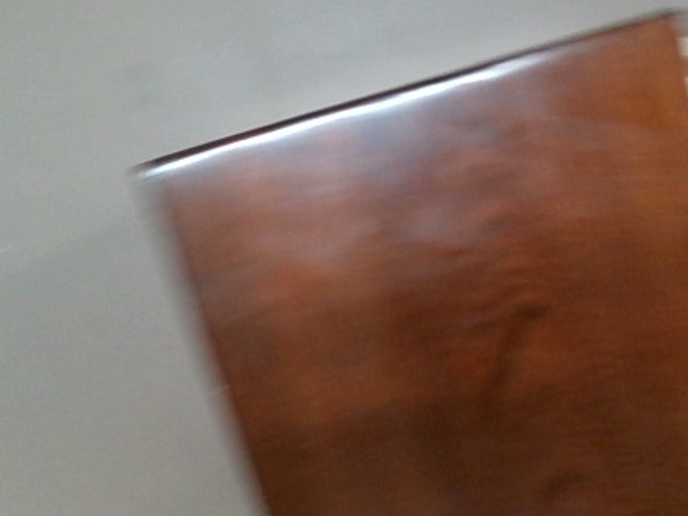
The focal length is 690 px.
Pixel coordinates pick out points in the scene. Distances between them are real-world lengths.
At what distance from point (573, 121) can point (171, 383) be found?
1.274ft

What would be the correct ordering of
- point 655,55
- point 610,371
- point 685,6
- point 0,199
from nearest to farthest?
point 655,55, point 610,371, point 685,6, point 0,199

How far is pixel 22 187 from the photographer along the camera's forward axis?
1.798ft

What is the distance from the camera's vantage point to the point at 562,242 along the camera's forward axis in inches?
12.40

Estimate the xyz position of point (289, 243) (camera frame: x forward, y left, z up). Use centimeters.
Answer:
(32.5, 2.5, 0.6)

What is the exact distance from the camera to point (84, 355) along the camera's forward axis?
0.564 meters

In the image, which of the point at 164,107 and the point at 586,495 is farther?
the point at 164,107

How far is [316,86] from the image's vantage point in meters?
0.522

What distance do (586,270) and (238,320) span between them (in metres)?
0.166

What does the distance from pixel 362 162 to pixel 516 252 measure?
0.272 ft

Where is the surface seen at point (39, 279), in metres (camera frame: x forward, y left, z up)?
(0.558, 0.237, -0.017)

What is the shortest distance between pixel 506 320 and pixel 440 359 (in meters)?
0.037

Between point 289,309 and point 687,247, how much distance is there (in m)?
0.190

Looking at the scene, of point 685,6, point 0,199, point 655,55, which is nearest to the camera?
point 655,55

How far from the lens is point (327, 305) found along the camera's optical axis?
12.90 inches

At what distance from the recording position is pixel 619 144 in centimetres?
30.7

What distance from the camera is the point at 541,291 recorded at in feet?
1.046

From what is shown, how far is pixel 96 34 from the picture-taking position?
52.8 cm

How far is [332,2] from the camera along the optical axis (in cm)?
51.2

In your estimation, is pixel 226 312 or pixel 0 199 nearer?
pixel 226 312

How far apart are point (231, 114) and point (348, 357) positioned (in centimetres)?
26.6

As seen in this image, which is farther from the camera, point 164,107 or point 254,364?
point 164,107

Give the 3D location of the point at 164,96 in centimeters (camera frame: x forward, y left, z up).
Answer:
(53.1, 13.3, 12.0)
